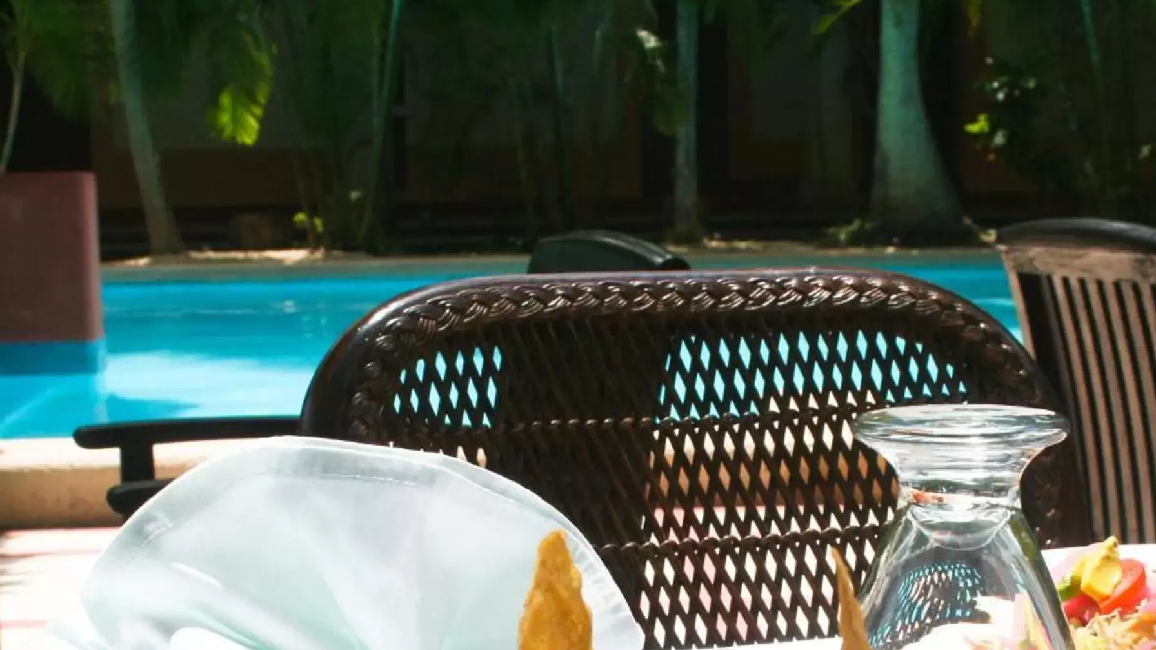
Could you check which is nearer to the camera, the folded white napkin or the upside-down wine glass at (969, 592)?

the upside-down wine glass

